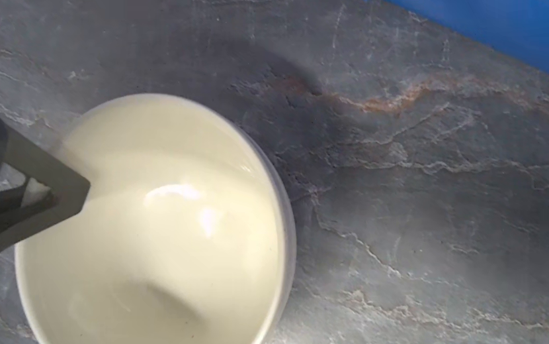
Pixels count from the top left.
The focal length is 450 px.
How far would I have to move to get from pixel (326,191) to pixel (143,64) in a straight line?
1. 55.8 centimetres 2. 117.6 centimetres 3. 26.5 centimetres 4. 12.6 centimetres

4

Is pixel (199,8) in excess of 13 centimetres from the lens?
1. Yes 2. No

1

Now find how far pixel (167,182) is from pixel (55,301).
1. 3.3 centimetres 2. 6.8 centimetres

2

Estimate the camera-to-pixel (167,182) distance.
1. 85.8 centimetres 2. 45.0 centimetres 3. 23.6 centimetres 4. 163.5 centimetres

3

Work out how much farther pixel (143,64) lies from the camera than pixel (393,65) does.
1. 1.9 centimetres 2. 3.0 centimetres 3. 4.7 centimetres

3

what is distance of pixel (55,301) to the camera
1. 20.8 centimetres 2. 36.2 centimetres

1

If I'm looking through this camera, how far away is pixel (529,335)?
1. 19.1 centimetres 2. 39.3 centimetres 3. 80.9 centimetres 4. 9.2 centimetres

1

